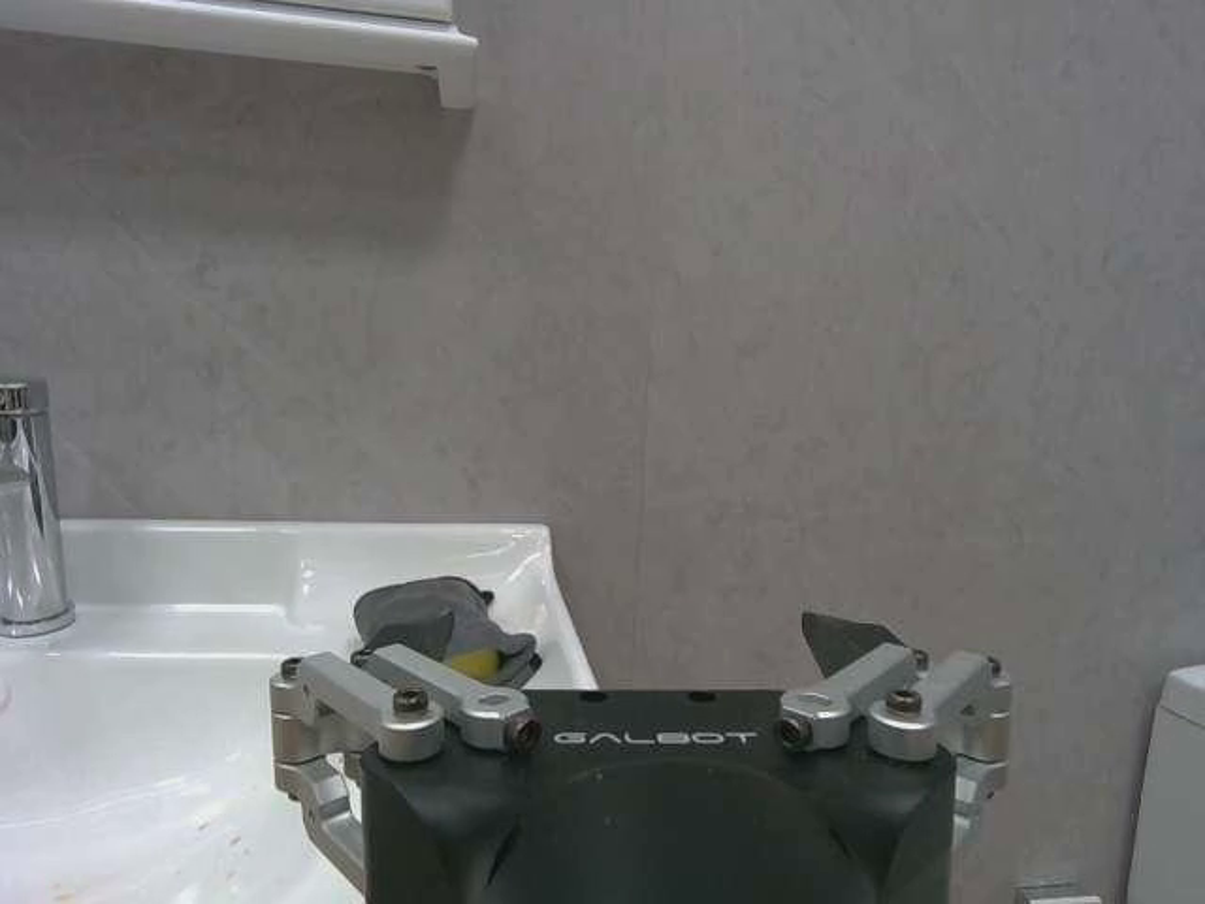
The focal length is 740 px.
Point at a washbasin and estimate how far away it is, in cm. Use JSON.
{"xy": [140, 799], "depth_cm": 51.4}
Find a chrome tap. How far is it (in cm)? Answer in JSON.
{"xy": [34, 607], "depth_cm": 55.6}
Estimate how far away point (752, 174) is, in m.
0.682
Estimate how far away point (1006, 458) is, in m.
0.762
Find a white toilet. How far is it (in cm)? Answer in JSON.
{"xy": [1170, 861], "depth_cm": 79.7}
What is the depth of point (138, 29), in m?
0.506
